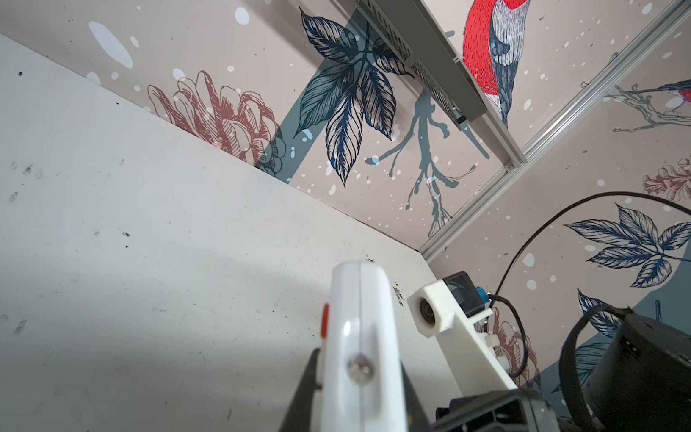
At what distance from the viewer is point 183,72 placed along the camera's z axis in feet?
1.57

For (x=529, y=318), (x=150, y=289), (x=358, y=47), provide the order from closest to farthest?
(x=150, y=289) → (x=358, y=47) → (x=529, y=318)

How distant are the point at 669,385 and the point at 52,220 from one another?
450 millimetres

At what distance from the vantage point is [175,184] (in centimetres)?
39.3

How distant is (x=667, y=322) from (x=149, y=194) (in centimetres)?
92.0

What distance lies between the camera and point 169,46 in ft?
1.48

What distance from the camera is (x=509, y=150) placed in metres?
0.79

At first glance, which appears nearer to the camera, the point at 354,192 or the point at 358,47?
the point at 358,47

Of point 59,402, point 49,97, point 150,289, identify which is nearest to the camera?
point 59,402

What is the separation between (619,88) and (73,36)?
1.18 metres

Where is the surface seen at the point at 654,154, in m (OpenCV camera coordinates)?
(0.721, -0.134, 0.640)

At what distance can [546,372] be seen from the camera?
68.0 centimetres

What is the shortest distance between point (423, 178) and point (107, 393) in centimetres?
75.3

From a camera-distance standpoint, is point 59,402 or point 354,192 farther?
point 354,192

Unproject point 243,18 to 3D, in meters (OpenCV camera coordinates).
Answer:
(-0.169, -0.307, 0.461)

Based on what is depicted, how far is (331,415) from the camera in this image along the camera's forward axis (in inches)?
2.31

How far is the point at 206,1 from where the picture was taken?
43.3cm

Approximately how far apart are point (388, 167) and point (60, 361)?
66.4 cm

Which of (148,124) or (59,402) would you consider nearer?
(59,402)

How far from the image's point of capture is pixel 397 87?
0.63m

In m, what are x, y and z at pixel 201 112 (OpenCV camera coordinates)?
(-0.264, -0.181, 0.524)

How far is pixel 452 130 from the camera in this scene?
743 millimetres

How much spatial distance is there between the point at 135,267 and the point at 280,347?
16.5 centimetres
